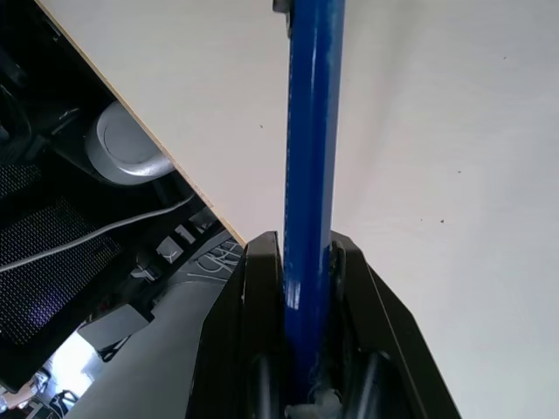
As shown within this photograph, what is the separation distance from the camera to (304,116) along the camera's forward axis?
64 millimetres

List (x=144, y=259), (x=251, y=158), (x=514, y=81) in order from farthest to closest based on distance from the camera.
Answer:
(x=144, y=259)
(x=251, y=158)
(x=514, y=81)

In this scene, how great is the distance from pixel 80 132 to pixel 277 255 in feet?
1.306

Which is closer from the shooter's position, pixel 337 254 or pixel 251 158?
pixel 337 254

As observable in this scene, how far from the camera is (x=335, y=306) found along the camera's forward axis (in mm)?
72

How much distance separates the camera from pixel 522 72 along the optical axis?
0.130m

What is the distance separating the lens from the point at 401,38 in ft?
0.454

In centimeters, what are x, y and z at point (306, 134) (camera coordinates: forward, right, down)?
(6.4, 0.6, -1.3)

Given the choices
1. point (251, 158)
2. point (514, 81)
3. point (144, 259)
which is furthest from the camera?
point (144, 259)

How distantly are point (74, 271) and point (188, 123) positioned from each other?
1.634 ft

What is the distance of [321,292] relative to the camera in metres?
0.067

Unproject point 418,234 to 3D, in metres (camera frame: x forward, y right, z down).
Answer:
(0.184, 0.077, 0.015)

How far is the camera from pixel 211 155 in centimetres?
20.8

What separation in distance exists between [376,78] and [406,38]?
0.74 inches

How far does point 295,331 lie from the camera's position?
6.7 cm

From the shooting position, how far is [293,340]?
67 millimetres

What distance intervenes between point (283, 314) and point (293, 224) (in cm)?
1.8

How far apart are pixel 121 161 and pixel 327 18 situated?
1.171 ft

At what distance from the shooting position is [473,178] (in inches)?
6.21

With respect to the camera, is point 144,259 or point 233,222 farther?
point 144,259

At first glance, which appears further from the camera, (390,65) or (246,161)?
(246,161)

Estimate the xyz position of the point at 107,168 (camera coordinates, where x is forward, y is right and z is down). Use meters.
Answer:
(0.388, -0.188, -0.042)
